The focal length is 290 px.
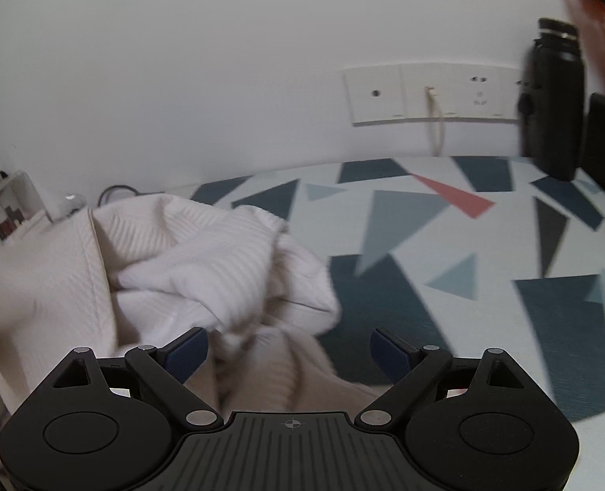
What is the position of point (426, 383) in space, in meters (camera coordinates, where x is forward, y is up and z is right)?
(0.069, -0.036, 0.034)

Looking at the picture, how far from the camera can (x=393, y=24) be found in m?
0.329

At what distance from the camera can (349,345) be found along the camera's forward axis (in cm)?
21.7

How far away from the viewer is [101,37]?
359mm

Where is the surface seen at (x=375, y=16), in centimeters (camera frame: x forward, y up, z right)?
(32.5, 33.3, 11.0)

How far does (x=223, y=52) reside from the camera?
38.9cm

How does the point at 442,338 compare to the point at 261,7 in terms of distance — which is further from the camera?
the point at 261,7

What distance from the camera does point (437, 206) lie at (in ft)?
1.087

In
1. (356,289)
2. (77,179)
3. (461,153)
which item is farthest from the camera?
(77,179)

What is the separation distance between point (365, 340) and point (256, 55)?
424 millimetres

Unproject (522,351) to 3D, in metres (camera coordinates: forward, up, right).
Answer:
(0.168, -0.077, 0.168)

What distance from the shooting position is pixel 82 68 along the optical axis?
0.399 metres

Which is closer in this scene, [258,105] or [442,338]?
[442,338]

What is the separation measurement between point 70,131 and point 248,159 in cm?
46.0

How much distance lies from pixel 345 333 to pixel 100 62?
62.6 centimetres

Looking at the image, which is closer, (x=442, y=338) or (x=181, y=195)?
(x=442, y=338)

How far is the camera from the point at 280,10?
0.338 metres

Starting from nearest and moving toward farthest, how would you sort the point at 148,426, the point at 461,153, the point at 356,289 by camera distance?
the point at 148,426 < the point at 356,289 < the point at 461,153

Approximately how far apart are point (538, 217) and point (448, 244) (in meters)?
0.141

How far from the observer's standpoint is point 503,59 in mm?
314

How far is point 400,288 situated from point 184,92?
462 mm

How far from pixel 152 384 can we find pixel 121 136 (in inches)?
24.12

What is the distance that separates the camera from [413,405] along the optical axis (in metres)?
0.061
